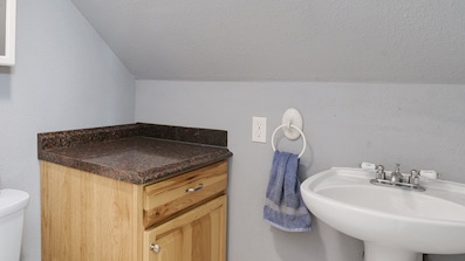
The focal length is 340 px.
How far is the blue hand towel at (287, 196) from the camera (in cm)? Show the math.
Edges: (287, 152), (287, 232)
Physical span ≈ 33.5 cm
Span in the image = 232 − 152 = 80 px
Depth = focal length × physical span ÷ span in the image = 340 × 33.5 ÷ 80 = 142.4 cm
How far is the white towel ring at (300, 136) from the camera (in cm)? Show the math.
Edges: (270, 141), (307, 141)
Physical span ≈ 16.0 cm
Span in the image = 307 − 270 = 37 px
Depth = focal length × physical span ÷ span in the image = 340 × 16.0 ÷ 37 = 147.0 cm
